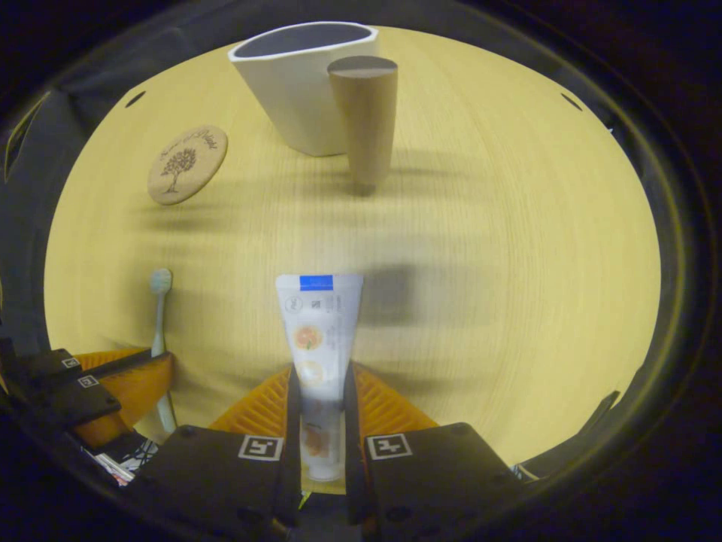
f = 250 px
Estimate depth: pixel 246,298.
The depth of pixel 246,298 is 12.8 centimeters.

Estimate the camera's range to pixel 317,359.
From where the picture was taken, pixel 317,359 is about 11.5 centimeters away.

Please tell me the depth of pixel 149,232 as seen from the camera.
As far as I can tell, pixel 149,232 is 13.3 centimeters from the camera.

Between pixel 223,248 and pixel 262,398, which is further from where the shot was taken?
Comparing how far pixel 262,398 and pixel 223,248 are from the camera, the farther is pixel 223,248.

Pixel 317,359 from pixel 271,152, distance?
Going straight from pixel 317,359 to pixel 271,152 covers 14.9 centimeters.

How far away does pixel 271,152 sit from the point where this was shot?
Pixel 271,152 sits 13.7 centimeters from the camera.

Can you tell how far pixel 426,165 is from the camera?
The camera sees pixel 426,165 at a depth of 13.3 centimeters.

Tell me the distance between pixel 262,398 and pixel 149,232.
distance from pixel 262,398 to pixel 149,232 is roughly 16.5 centimeters

